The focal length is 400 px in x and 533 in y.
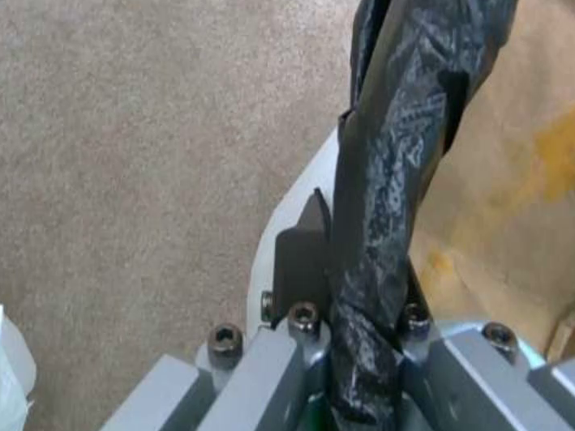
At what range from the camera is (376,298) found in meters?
0.092

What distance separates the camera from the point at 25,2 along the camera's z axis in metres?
0.397

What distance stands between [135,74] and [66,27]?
73 millimetres

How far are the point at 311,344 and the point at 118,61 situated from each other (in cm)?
39.5

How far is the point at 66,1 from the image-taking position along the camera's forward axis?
412 millimetres

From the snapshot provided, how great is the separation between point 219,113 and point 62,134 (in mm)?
155

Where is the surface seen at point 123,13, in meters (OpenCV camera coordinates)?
(-0.177, -0.164, 0.431)

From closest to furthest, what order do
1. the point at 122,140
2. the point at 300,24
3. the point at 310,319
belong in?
the point at 310,319 < the point at 122,140 < the point at 300,24

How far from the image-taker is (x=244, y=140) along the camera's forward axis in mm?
448

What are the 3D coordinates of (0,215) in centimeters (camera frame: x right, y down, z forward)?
(-24.9, 0.0, 34.7)

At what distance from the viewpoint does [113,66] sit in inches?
16.28

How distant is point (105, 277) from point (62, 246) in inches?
1.63

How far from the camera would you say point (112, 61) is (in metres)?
0.414

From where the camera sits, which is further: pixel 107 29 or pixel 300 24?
pixel 300 24

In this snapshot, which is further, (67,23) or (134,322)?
(67,23)

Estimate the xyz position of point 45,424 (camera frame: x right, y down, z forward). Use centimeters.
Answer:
(-19.7, 12.8, 32.3)

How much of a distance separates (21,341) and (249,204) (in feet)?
0.729

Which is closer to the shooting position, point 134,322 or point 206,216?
point 134,322

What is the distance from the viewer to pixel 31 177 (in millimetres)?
362

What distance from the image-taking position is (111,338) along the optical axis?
35.5 centimetres

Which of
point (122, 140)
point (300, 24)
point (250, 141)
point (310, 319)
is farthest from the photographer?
point (300, 24)

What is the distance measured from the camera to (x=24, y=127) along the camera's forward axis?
0.370 m

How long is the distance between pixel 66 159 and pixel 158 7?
16.6 cm
